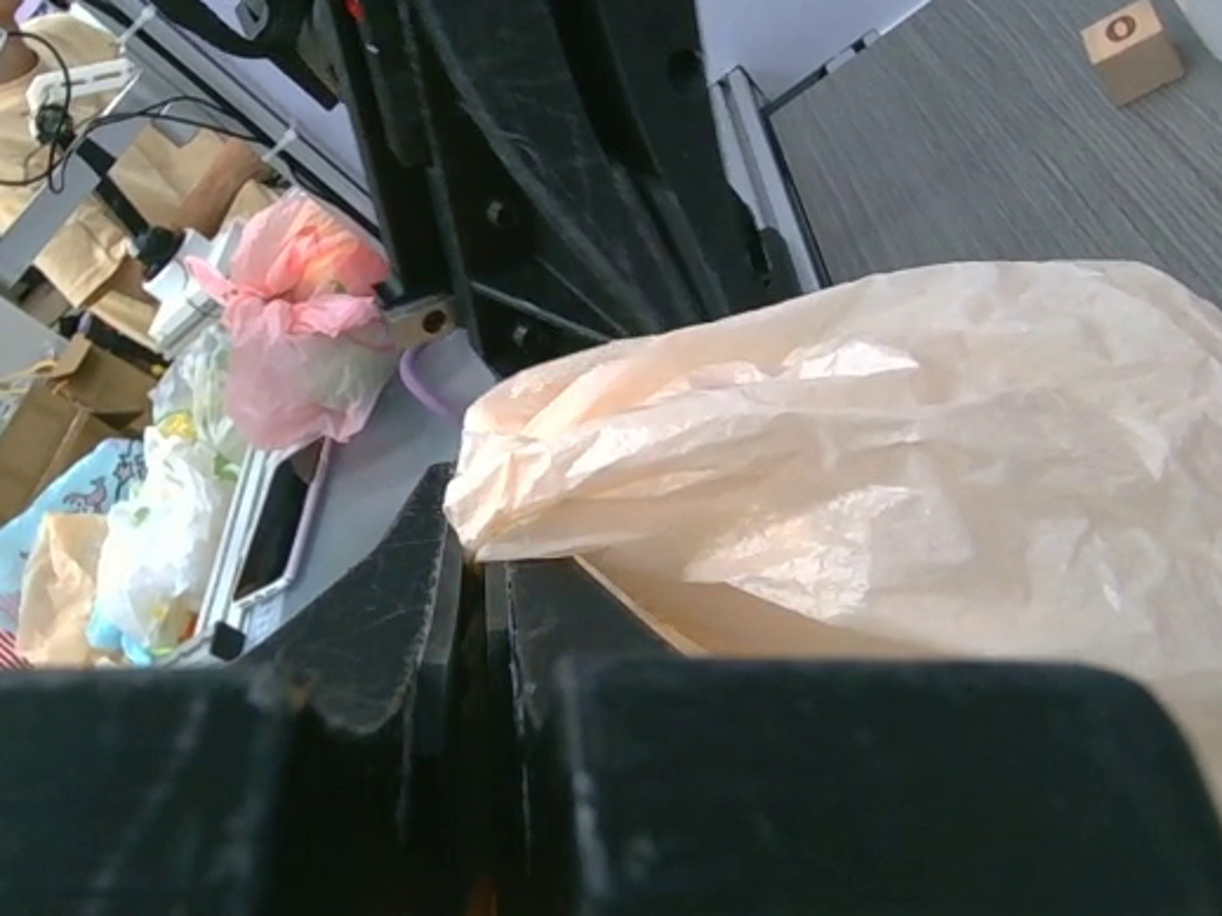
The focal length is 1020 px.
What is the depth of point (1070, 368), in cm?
10.8
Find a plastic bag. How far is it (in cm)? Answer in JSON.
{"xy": [304, 323], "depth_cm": 82.0}
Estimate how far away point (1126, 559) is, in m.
0.095
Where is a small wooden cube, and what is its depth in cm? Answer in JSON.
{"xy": [1131, 50], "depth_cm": 45.6}
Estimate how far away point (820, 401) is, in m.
0.101
